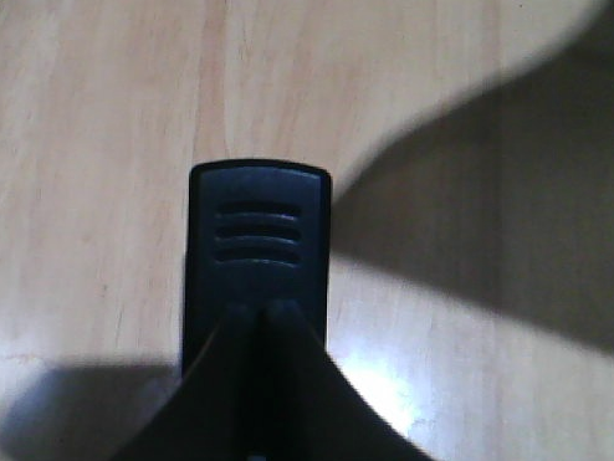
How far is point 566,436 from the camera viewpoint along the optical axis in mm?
207

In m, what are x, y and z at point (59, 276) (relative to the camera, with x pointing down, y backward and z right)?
(0.017, -0.215, -0.088)

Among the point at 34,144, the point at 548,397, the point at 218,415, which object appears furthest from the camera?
the point at 34,144

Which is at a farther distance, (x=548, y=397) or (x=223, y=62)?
(x=223, y=62)

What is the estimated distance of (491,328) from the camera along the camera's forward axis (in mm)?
215

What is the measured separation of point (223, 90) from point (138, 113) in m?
0.035

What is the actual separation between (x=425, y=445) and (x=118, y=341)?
10.6cm

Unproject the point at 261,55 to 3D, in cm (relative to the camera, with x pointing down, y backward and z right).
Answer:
(-7.1, -24.6, -1.9)

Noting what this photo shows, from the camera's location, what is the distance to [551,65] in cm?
24.7

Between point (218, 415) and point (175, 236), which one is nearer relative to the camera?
point (218, 415)

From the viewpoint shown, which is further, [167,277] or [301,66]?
[301,66]

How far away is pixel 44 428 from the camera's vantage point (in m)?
0.202

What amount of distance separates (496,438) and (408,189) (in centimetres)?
8.6

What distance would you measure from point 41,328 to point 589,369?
0.601 ft

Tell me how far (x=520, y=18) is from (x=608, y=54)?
0.036 meters

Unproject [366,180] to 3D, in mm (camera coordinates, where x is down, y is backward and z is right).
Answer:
(-18, -230, 21)

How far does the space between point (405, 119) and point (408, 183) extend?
0.027 meters

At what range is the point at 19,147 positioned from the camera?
23.1cm

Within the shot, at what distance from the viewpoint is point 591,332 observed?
21.6cm

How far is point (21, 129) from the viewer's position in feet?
0.764

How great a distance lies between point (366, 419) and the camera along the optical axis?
81 millimetres

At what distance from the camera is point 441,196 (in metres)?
0.228

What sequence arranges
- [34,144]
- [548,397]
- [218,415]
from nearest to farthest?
[218,415], [548,397], [34,144]
